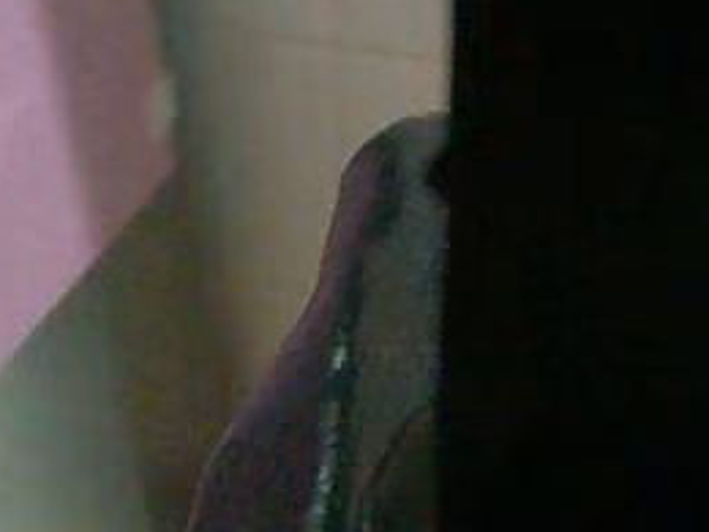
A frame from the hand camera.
The camera is separated from the point at (290, 476) by 0.064 metres.
The camera sees the point at (102, 159) at a depth of 0.666 metres.
The point at (298, 486) has a depth from the camera of 0.064 metres.
The distance from the camera to the point at (61, 50) comes out to 0.611 metres.
